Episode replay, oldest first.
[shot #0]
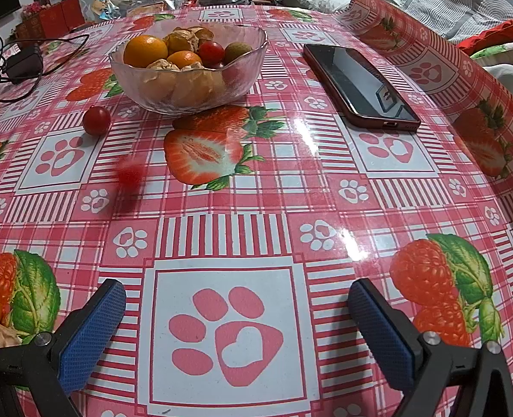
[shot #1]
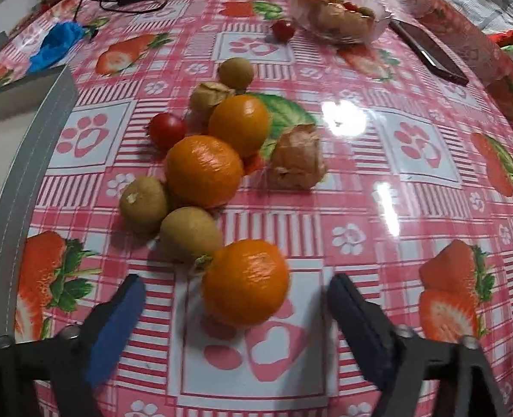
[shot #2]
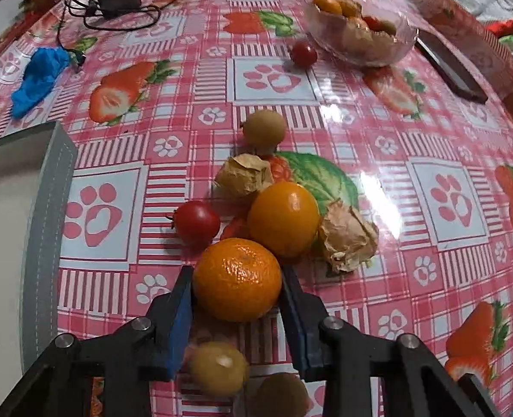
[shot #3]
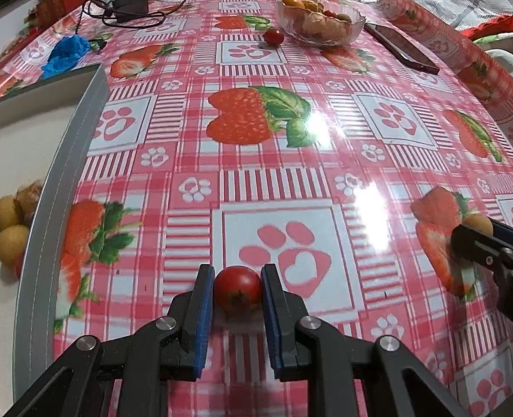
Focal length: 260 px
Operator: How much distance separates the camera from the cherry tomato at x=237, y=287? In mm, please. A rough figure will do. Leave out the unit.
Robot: 104
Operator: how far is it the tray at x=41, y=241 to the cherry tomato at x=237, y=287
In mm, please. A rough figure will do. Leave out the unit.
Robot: 104
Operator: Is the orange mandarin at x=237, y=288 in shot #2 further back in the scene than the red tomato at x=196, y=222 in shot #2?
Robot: Nope.
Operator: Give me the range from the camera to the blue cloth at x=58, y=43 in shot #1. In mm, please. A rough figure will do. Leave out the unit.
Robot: 220
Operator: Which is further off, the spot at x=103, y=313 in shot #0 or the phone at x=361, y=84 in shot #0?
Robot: phone at x=361, y=84 in shot #0
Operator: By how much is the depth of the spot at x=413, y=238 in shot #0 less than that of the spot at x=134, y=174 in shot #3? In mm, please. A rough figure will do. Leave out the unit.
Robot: 25
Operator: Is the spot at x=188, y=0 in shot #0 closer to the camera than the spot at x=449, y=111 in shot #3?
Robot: Nope.
